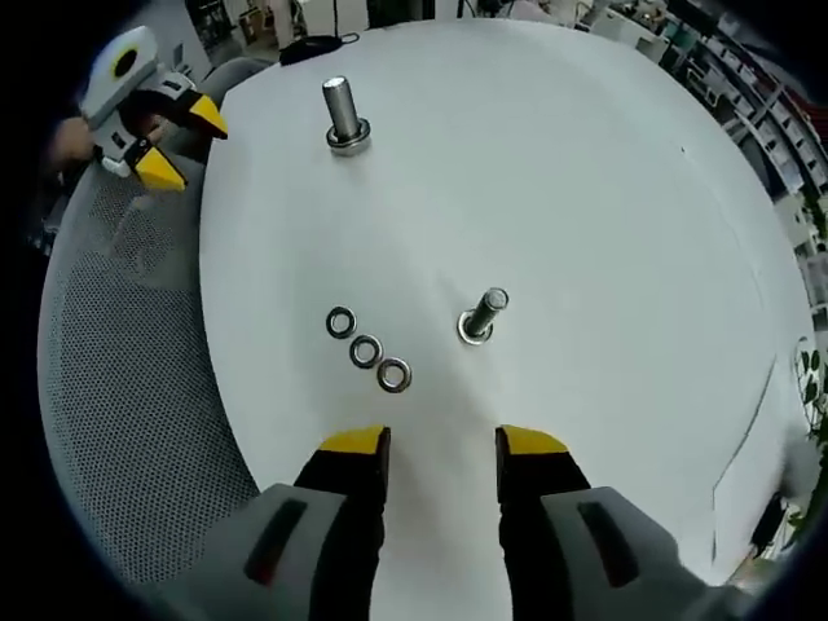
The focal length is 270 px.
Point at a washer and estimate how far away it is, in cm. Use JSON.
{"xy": [366, 362], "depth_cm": 14.8}
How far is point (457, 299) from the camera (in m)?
0.158
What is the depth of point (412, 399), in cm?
14.4
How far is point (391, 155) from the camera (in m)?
0.190
